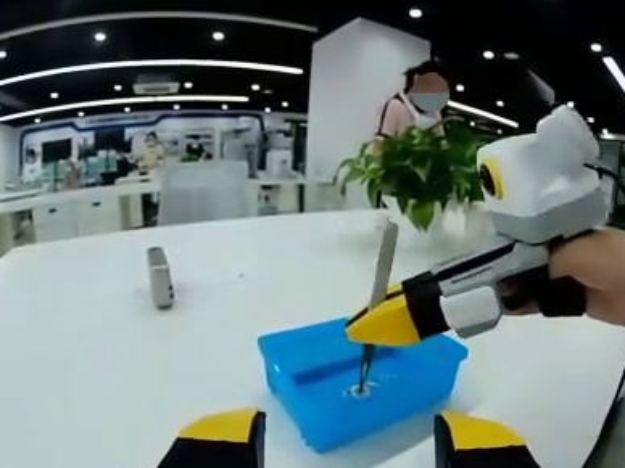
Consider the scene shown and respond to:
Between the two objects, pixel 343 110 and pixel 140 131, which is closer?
pixel 343 110

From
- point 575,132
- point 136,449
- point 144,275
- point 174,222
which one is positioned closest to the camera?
point 575,132

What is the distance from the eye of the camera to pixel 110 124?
434.8 centimetres

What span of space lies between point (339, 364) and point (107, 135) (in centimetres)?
535.7

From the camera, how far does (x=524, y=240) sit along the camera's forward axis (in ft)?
0.566

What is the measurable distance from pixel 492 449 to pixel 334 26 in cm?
402.9

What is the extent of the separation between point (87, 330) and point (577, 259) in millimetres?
545

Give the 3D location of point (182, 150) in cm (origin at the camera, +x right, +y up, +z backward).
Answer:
(-194.9, 124.6, -471.3)

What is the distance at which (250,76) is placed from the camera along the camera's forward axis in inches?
188.13

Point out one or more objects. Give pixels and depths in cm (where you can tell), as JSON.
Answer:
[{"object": "blue container", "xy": [358, 386]}, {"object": "tweezers", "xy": [385, 259], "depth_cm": 21.2}, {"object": "white table", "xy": [60, 378]}, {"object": "potted plant", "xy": [421, 174], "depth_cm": 68.3}]

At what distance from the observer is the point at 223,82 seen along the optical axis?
185.41 inches

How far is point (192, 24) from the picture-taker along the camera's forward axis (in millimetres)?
3378

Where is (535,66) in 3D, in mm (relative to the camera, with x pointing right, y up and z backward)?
(2709, 2172, -3212)

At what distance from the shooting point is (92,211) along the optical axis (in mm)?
2117

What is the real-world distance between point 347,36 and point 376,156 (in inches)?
115.58

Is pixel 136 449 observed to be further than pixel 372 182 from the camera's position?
No

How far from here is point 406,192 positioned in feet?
2.481

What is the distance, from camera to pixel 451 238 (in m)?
0.932
